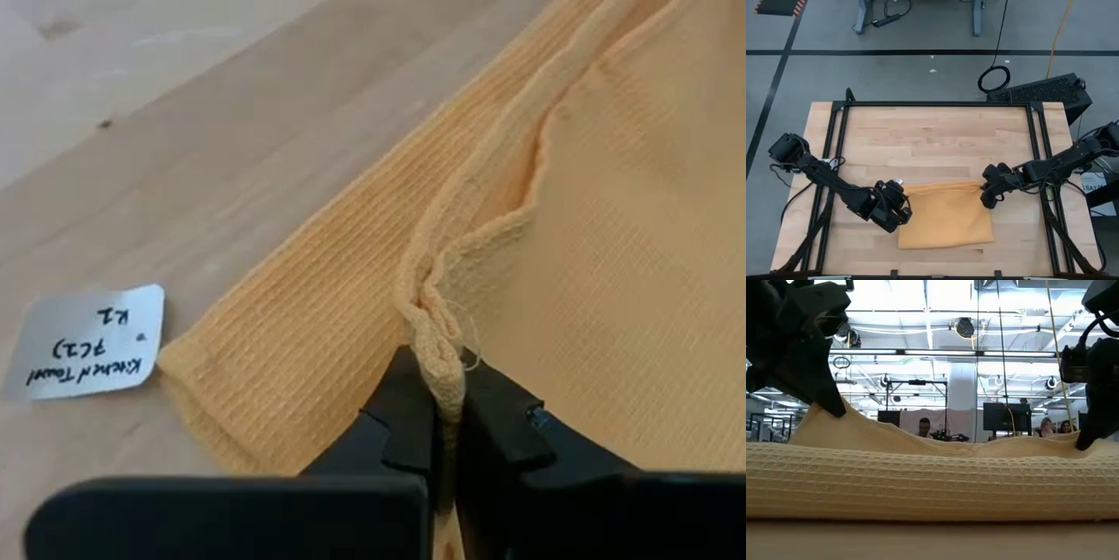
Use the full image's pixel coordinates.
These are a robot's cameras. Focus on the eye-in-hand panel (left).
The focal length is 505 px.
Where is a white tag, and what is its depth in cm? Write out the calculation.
Position in the image: (85, 344)
Edge pixels: (15, 346), (162, 338)
Span in the image = √((162 - 15)² + (346 - 338)²) = 147 px
True span ≈ 4.5 cm
Depth = focal length × true span / span in the image = 505 × 4.5 / 147 = 15.5 cm
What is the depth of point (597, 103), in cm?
20.2
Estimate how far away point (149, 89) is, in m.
0.198
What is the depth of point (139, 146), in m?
0.189
